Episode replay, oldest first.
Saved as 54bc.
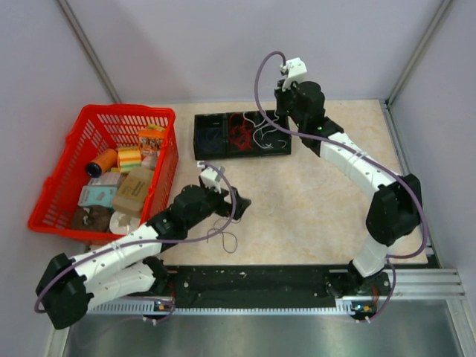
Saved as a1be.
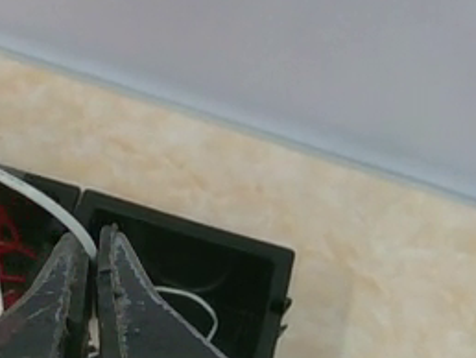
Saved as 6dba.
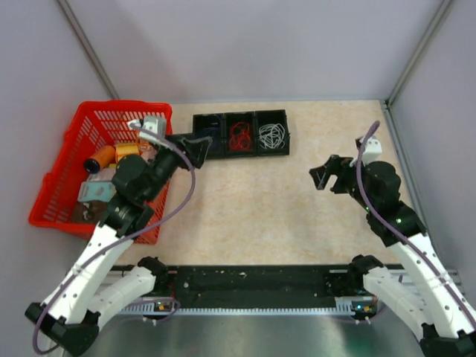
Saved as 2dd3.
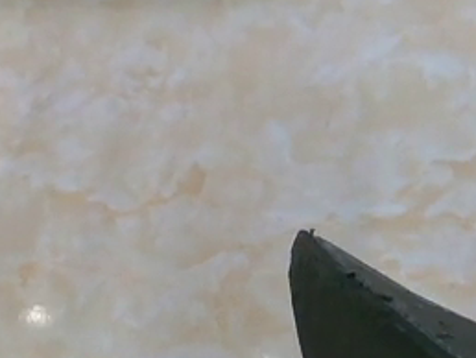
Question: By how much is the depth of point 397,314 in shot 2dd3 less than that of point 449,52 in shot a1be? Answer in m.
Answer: 0.346m

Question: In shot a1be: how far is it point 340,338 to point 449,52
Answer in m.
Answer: 0.185m

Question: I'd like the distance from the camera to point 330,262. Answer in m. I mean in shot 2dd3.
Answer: 0.132m

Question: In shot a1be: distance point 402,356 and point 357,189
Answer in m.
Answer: 0.119m

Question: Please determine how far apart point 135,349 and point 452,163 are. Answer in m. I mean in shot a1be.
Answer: 0.474m

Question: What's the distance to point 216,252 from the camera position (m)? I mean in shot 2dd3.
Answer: 0.395m

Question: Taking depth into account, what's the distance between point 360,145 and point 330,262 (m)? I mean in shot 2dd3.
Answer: 0.269m

